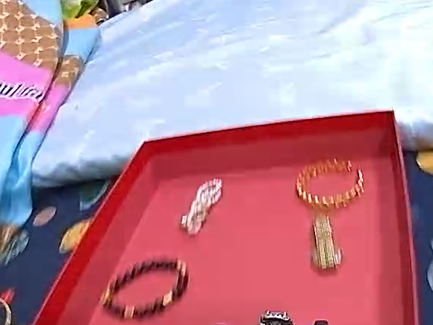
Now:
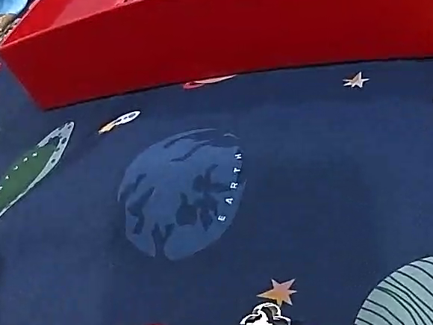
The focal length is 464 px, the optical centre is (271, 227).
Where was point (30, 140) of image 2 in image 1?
out of view
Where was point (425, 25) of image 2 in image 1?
out of view
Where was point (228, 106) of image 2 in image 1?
out of view
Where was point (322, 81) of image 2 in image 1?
out of view
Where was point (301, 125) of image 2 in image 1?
out of view
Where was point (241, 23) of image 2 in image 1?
out of view
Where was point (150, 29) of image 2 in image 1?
out of view
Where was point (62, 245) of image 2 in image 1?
out of view
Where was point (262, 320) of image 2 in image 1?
out of view
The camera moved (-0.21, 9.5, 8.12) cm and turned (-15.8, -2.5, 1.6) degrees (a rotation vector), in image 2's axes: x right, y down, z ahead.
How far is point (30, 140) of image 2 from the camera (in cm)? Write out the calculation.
In image 1: out of view, so can't triangulate
Depth by eye ≈ 22.7 cm
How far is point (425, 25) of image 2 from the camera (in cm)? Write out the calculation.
In image 1: out of view, so can't triangulate
Depth by eye ≈ 16.2 cm
